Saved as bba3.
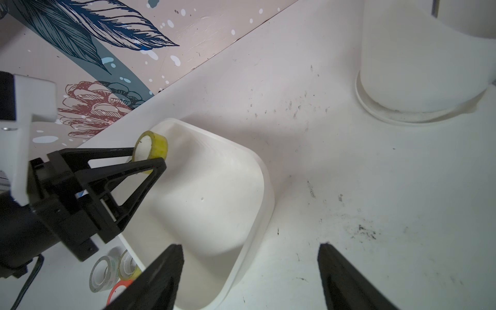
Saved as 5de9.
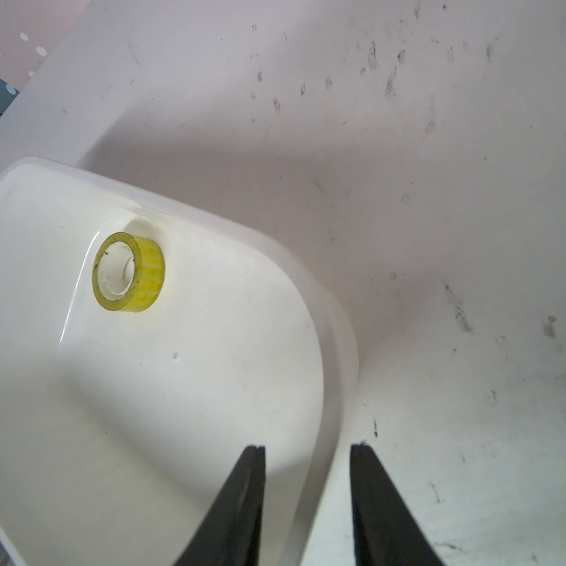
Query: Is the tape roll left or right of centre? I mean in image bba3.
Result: left
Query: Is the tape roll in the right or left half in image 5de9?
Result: left
